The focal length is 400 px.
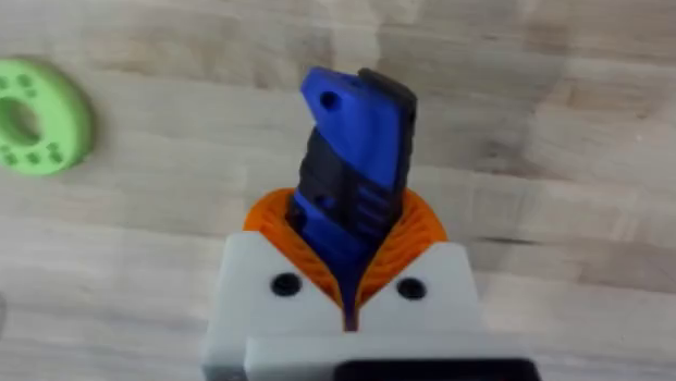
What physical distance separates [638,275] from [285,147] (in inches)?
12.77

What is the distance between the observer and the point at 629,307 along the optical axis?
0.358m

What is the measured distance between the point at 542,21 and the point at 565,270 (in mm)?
210

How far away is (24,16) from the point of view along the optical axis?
0.292 meters

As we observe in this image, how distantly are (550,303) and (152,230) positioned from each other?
0.364 meters

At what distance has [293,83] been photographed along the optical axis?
11.78 inches

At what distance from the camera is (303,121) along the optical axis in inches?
12.22

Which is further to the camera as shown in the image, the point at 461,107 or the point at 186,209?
the point at 186,209

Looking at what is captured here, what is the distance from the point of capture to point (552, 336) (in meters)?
0.374

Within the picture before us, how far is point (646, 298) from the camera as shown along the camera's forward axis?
353 mm

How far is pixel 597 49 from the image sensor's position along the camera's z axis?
0.909 ft

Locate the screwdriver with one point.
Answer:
(353,143)

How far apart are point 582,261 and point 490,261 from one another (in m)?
0.079

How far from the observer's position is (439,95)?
0.296 metres

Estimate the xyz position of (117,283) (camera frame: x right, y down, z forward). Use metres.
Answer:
(-0.210, 0.088, 0.380)

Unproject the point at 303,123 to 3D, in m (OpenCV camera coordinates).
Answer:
(-0.027, -0.052, 0.311)

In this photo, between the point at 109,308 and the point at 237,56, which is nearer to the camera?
the point at 237,56

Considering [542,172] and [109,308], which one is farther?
[109,308]
